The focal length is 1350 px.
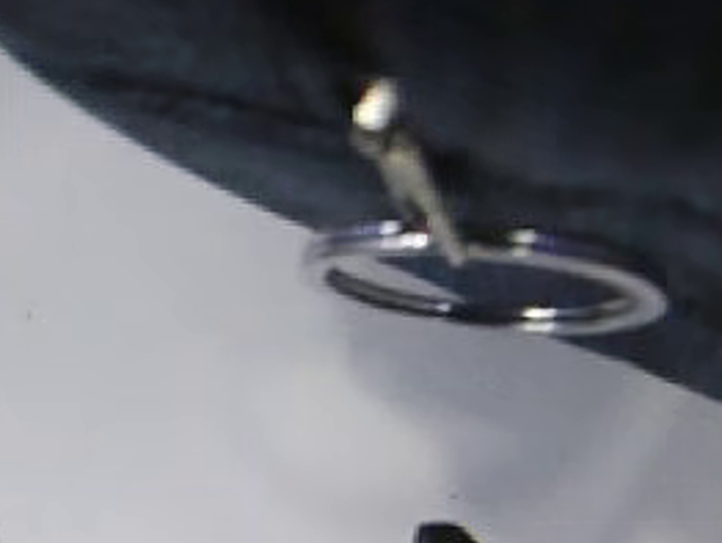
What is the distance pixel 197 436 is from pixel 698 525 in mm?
76

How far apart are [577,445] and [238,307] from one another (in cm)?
5.8

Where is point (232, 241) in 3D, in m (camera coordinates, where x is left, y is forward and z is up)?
(0.021, 0.219, 0.005)

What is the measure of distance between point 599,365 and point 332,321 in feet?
0.135

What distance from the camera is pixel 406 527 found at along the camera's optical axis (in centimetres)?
19.6

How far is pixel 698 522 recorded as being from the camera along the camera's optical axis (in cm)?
18.2

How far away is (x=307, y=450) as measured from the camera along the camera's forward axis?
0.204 metres

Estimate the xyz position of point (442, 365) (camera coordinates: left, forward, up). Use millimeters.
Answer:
(-12, 200, -14)

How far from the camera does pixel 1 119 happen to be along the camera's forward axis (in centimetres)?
24.4

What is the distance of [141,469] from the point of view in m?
0.213

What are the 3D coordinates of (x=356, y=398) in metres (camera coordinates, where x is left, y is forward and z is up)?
(0.001, 0.204, -0.019)

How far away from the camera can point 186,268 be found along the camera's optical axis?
0.724 ft

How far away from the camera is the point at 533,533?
19.0cm

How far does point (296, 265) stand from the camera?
212 mm

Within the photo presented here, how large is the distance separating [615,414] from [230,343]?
0.061 m

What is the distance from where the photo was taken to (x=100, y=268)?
22.7 centimetres
